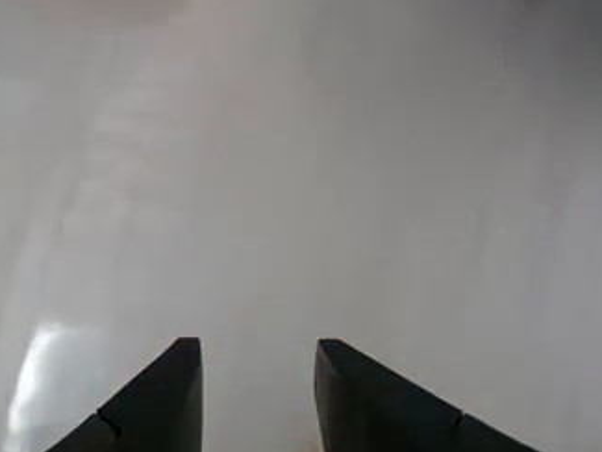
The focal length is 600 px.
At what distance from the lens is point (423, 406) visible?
8.0cm

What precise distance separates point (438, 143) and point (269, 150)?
0.310ft

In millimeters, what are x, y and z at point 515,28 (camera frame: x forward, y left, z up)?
(385, -124, 116)

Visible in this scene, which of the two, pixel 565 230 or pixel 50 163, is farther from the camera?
pixel 565 230

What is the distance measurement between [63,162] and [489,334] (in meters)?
0.229

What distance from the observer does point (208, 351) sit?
274 millimetres

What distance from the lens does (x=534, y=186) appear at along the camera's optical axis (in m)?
0.352

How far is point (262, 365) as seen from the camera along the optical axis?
0.914 feet

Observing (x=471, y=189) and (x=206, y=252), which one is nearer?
(x=206, y=252)

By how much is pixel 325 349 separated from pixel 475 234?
24.4 cm

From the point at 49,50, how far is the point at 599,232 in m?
0.310

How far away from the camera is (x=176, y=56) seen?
1.050 ft

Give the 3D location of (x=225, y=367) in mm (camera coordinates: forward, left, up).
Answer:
(274, 36, -66)

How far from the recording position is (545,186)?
1.161 ft

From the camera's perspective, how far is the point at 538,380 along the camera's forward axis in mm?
314

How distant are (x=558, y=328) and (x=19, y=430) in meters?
0.268

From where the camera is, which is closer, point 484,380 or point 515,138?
point 484,380

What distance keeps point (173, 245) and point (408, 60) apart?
0.174m

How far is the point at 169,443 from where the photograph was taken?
0.066m

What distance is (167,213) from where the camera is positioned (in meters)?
0.290

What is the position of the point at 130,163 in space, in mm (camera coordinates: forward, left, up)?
(294, 86, 31)
